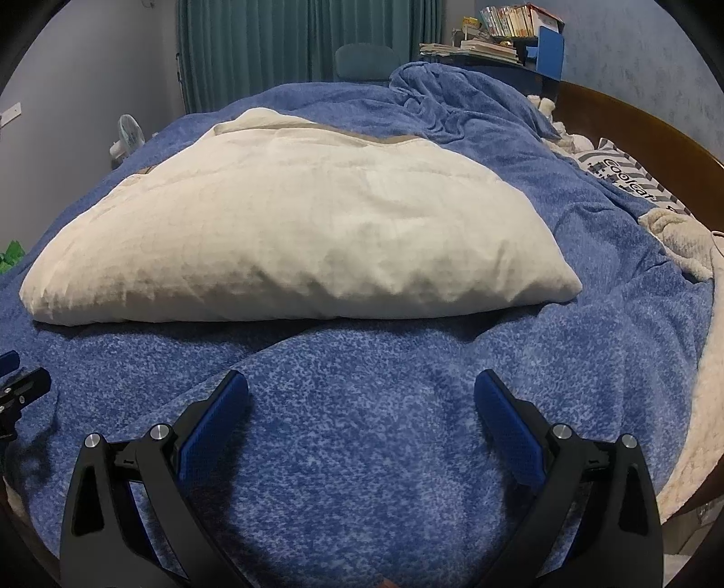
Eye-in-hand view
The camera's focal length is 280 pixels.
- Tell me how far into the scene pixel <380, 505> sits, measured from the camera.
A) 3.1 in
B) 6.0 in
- A) 3.1 in
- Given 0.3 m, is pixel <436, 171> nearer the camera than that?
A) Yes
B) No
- A) Yes
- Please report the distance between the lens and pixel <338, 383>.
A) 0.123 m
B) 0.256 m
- A) 0.123 m
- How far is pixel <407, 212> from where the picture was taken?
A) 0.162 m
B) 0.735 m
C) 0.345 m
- A) 0.162 m
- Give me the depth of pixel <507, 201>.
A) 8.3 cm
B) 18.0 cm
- B) 18.0 cm
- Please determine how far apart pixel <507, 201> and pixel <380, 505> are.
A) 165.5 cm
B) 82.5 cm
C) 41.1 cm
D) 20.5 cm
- D) 20.5 cm
